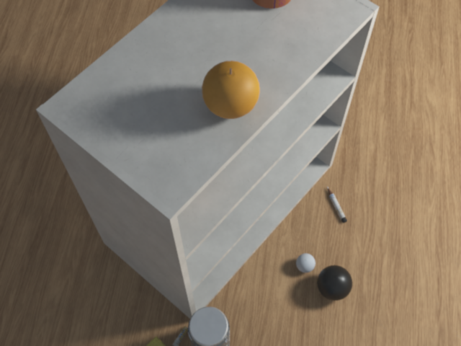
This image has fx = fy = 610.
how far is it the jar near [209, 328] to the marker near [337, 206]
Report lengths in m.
Roughly 0.42 metres.
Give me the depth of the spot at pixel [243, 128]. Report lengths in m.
Roughly 0.85 metres.
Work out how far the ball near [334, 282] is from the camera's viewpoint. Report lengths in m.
Roughly 1.20 metres.
